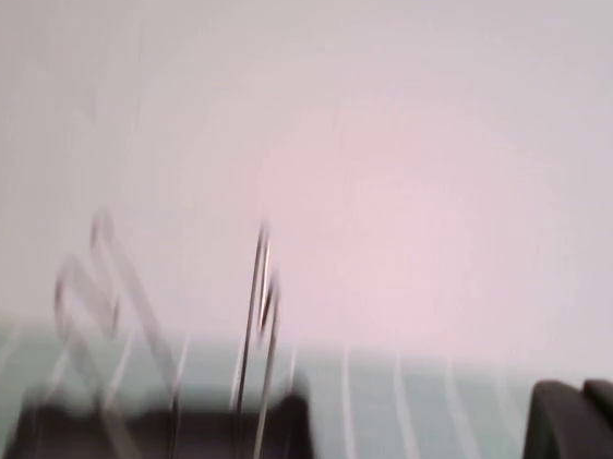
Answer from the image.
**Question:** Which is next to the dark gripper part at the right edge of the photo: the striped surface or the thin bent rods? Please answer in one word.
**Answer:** Surface

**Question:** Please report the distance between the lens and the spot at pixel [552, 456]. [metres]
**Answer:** Roughly 0.099 metres

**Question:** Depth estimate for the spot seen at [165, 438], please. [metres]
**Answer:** Roughly 0.452 metres

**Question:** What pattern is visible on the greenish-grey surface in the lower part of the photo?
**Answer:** The surface is marked with pale, roughly parallel stripes.

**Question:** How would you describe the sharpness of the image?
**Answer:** The image is noticeably blurred, with the objects appearing smeared.

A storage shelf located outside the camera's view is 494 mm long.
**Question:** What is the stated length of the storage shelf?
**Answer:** 494 mm

